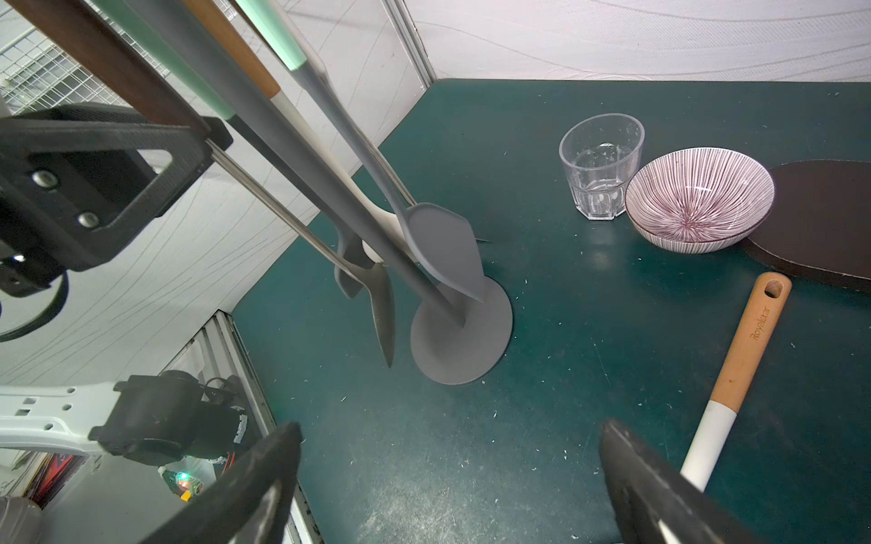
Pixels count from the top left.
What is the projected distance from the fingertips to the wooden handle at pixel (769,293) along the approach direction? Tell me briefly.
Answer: Roughly 0.18m ahead of the tips.
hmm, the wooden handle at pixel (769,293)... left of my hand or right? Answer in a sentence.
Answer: For the wooden handle at pixel (769,293), it's right.
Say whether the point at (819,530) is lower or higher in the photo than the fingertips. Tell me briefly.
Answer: In the photo, the point at (819,530) appears lower than the fingertips.
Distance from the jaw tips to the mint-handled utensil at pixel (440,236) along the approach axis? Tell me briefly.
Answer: The mint-handled utensil at pixel (440,236): 0.21m.
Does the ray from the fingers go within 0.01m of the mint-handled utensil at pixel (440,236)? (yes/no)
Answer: no
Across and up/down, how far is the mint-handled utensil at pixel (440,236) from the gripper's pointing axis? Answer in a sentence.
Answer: You'd move 0.01m left and 0.02m down.
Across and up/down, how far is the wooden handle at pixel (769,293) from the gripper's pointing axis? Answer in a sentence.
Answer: It's 0.29m right and 0.06m down in the gripper's frame.
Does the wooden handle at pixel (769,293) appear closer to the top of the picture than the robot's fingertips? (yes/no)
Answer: Yes.
